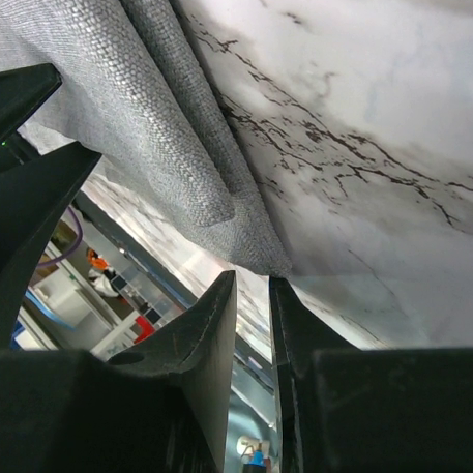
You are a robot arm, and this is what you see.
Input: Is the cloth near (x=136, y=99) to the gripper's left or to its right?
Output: The cloth near (x=136, y=99)? left.
